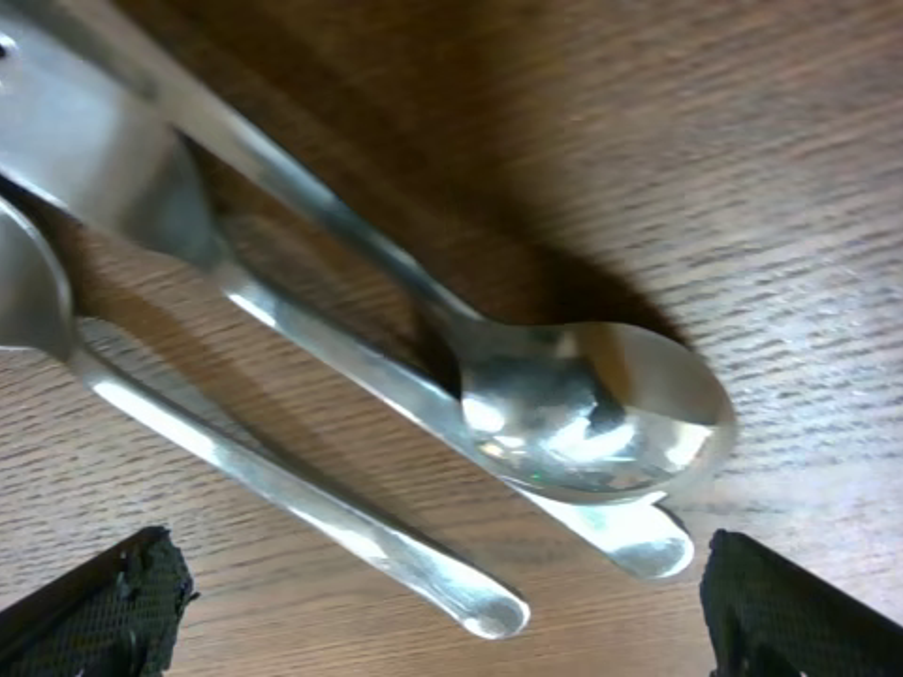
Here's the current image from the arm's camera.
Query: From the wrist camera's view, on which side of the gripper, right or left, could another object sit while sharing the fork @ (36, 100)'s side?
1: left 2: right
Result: 1
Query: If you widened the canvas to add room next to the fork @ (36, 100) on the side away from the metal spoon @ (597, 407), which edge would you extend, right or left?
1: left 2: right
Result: 1
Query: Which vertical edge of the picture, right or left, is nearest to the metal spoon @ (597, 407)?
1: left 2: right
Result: 2
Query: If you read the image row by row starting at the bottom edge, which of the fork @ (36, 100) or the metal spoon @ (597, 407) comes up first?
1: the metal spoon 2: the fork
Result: 1
